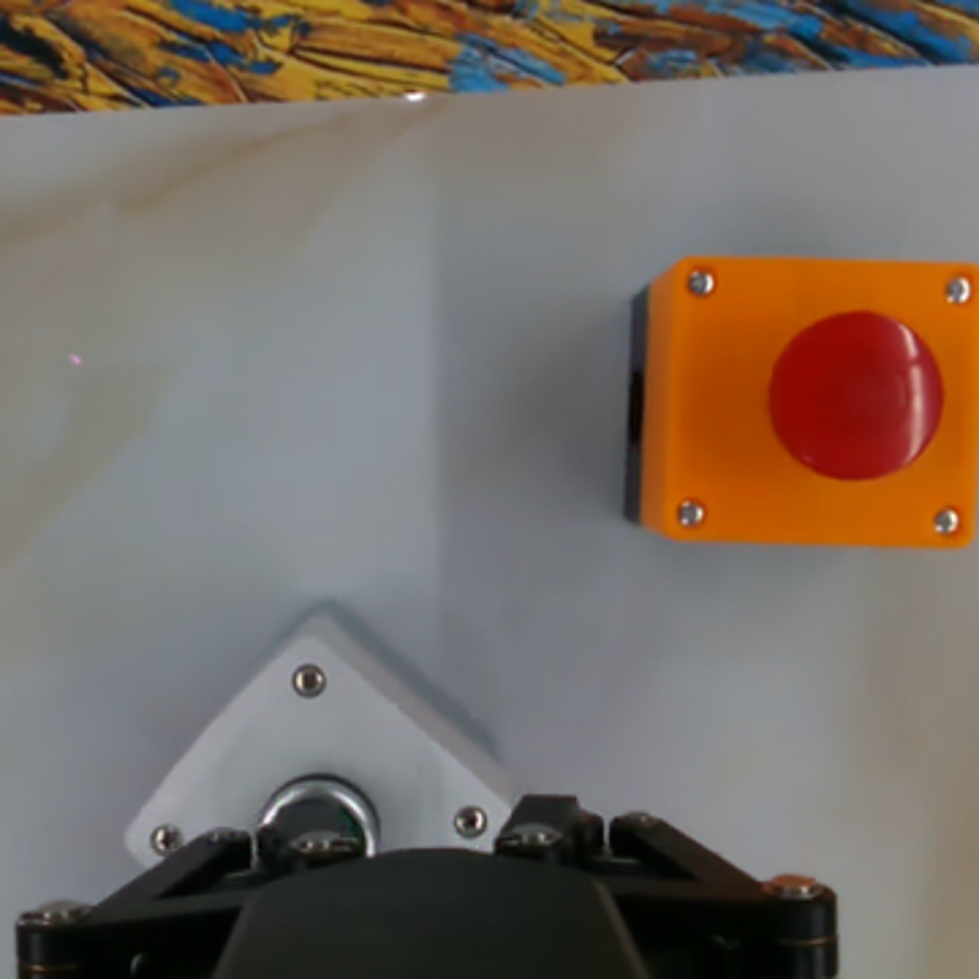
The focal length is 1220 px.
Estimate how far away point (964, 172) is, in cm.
37.2
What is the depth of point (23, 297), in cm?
36.8
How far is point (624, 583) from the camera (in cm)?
37.5
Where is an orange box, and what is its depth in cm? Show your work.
Location: (754, 420)
Edges: (802, 543), (809, 258)
Size in pixels = sqrt((809 - 802)^2 + (543 - 258)^2) = 285 px
True size ≈ 7.2 cm
Depth = focal length * true size / size in pixels = 1220 * 7.2 / 285 = 30.8 cm
